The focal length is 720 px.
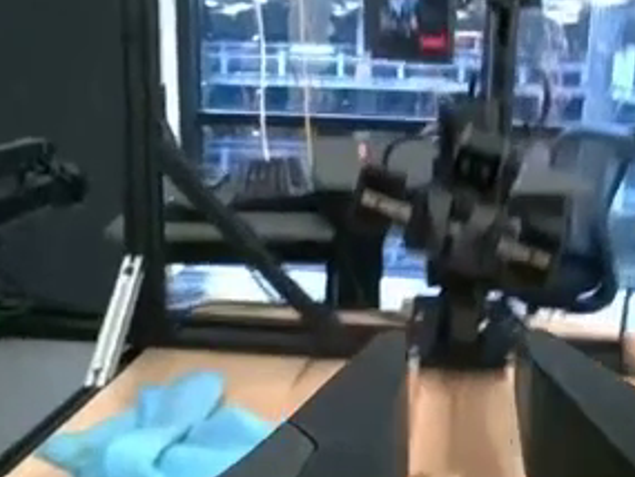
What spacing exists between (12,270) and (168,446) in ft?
1.670

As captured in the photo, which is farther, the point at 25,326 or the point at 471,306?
the point at 25,326

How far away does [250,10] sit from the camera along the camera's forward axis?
3874mm

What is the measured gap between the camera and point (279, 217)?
4.159ft

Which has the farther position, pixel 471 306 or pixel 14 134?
pixel 14 134

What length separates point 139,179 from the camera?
0.823 metres

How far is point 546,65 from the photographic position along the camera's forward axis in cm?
366.0

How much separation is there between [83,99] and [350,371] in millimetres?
3796

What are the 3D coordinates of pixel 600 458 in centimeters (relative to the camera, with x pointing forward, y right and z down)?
(7.0, 2.8, 2.2)

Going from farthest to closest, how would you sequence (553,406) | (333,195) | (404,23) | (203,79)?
(203,79), (404,23), (333,195), (553,406)

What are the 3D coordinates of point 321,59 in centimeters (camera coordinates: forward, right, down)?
(385.3, 3.6, -94.7)

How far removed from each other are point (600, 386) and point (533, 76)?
12.800ft

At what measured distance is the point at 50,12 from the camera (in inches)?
137.67

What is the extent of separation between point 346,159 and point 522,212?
0.791 meters

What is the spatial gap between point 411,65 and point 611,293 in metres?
1.602

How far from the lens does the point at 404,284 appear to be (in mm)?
1212

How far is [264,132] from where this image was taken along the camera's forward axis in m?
4.028

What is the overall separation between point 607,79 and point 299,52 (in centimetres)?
161.4

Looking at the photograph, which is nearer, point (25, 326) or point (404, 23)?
point (25, 326)

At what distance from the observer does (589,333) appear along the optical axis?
862 mm

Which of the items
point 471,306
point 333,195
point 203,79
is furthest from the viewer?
point 203,79

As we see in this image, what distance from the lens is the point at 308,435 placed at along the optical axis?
0.233ft

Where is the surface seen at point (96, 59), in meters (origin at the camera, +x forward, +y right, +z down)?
(3.699, -1.065, -0.880)
